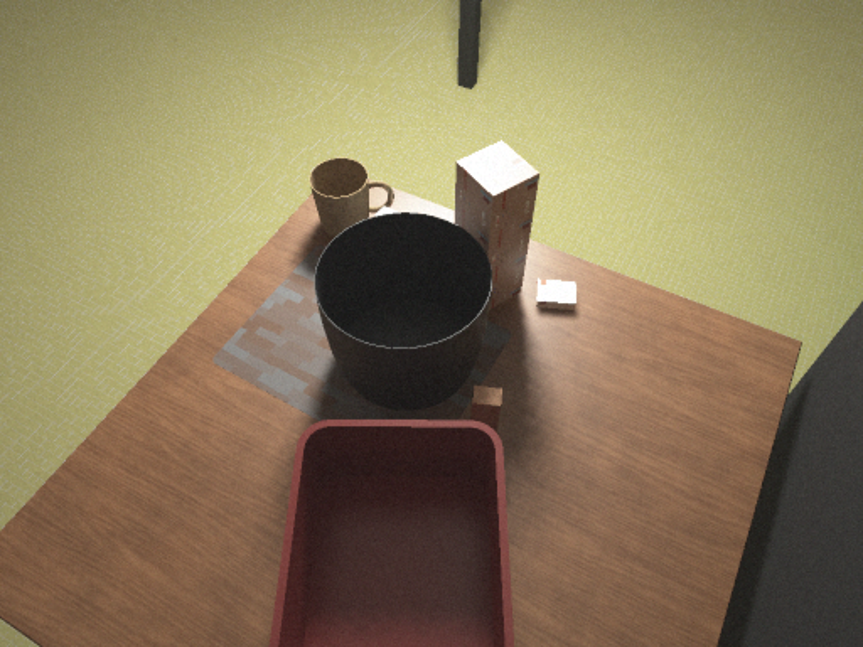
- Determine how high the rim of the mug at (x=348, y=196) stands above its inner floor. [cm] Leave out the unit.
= 8.8
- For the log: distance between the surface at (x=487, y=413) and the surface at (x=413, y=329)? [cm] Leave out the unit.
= 20.1
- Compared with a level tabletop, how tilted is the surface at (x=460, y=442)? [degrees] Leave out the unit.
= 90
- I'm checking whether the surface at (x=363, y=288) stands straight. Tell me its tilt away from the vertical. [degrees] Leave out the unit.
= 8
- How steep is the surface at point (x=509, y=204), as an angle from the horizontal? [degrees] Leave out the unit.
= 90
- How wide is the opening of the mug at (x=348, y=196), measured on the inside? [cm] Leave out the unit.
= 8.5
